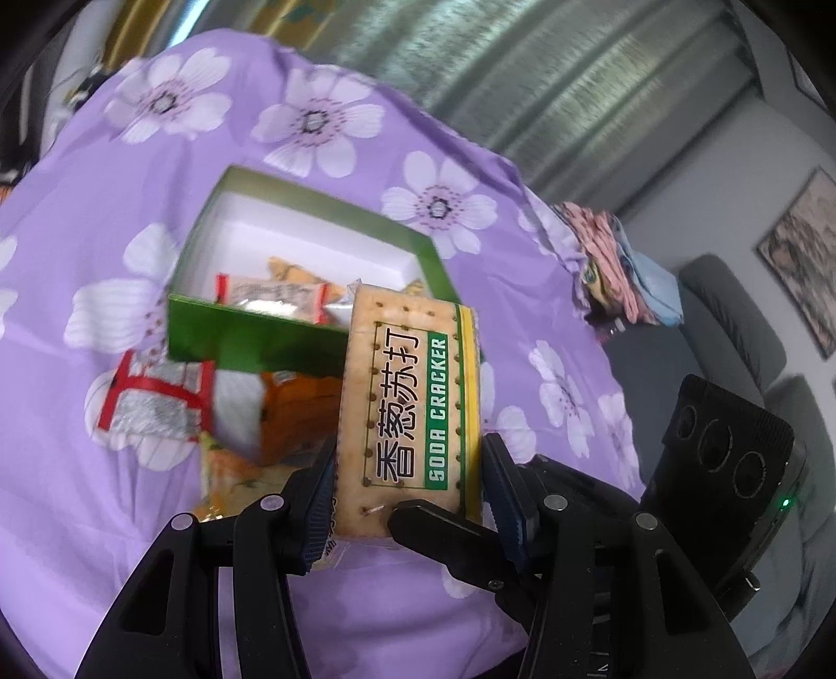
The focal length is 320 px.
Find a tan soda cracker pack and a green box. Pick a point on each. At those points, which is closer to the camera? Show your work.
Tan soda cracker pack: pixel (407, 442), depth ≈ 10.7 cm
Green box: pixel (254, 218), depth ≈ 30.5 cm
Depths: 10.7 < 30.5
Closer: tan soda cracker pack
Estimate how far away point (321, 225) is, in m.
0.343
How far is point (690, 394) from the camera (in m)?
0.114
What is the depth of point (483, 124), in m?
0.863
